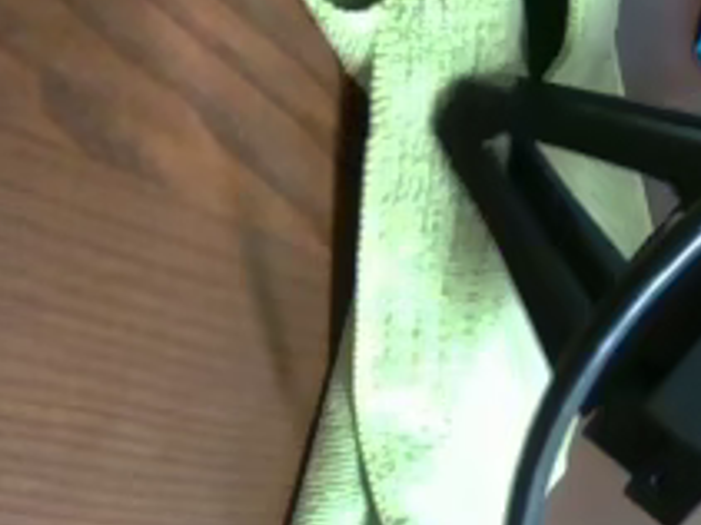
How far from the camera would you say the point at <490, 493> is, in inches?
The depth is 12.9 in.
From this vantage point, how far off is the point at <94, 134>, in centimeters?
It's 22.0 cm away.
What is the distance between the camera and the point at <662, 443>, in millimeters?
Close to 219 mm.
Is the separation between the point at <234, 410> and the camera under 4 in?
no
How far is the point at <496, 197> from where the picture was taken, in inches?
Close to 10.3 in.
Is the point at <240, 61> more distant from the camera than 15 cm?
yes
